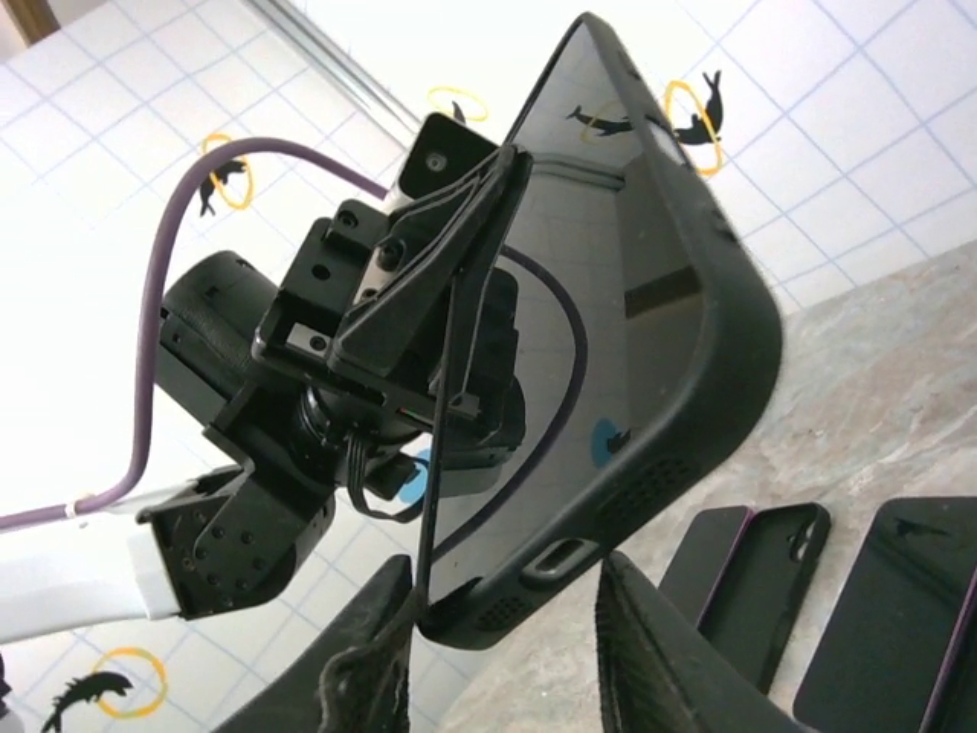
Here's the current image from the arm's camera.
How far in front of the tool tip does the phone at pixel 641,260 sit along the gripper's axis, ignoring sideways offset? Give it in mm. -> 8 mm
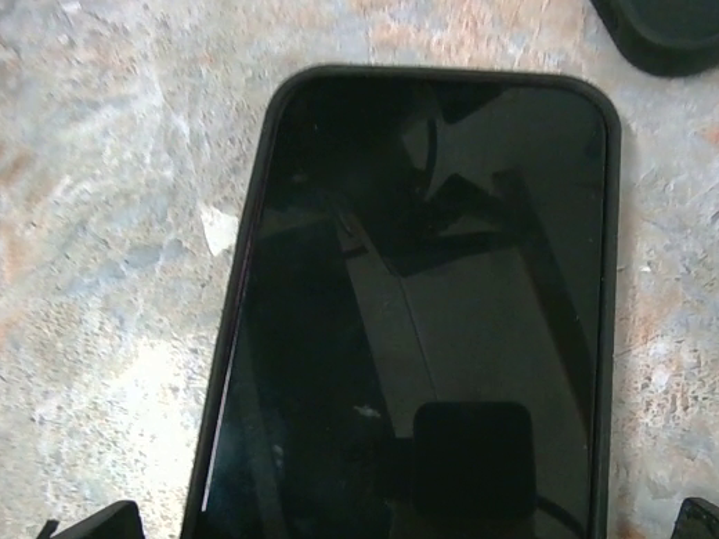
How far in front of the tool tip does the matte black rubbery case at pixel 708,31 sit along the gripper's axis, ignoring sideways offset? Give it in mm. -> 62 mm
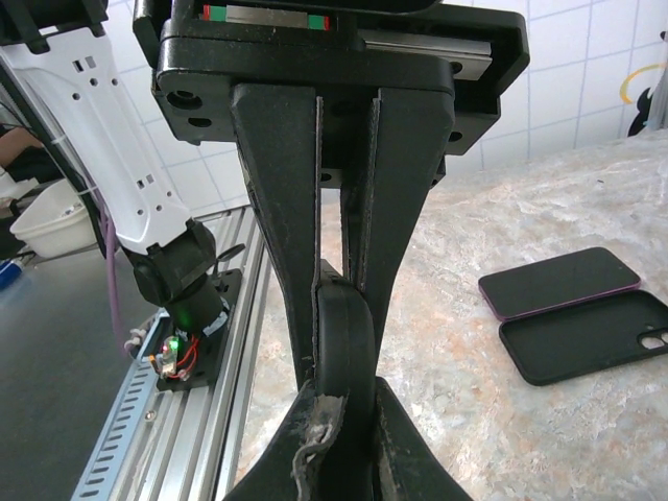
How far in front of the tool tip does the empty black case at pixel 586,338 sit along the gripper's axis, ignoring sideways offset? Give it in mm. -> 231 mm
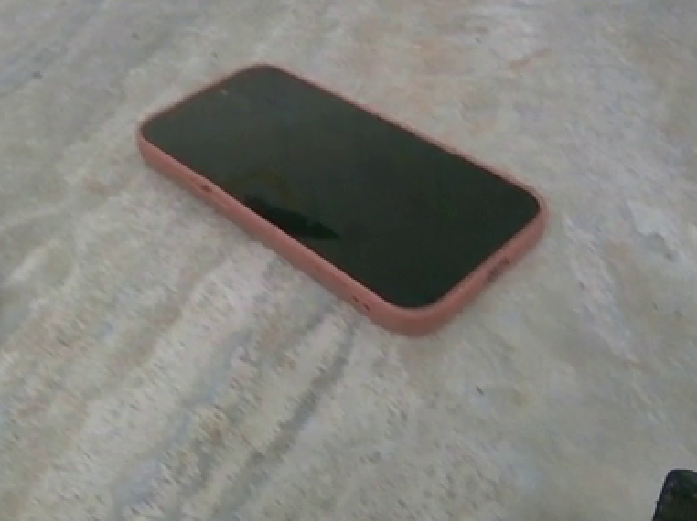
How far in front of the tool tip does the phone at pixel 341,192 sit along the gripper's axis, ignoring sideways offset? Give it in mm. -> 158 mm
